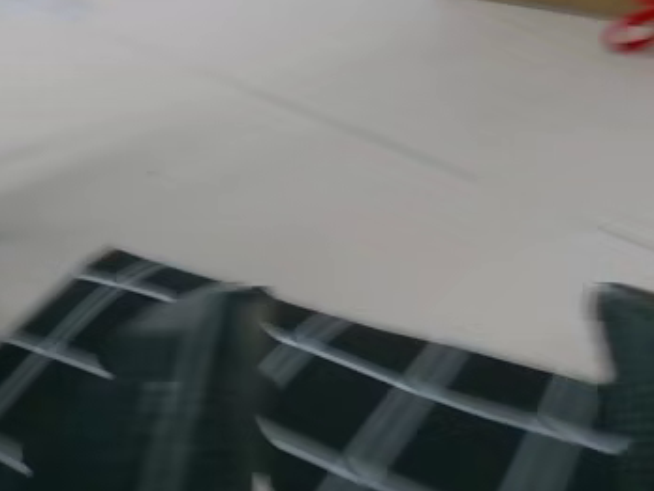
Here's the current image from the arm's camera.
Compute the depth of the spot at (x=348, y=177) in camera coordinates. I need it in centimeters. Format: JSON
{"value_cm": 34.9}

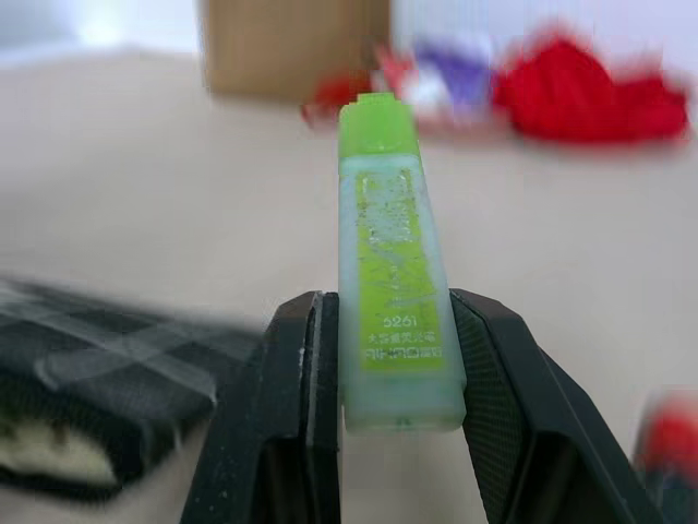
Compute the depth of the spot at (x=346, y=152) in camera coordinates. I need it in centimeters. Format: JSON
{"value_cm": 12.4}

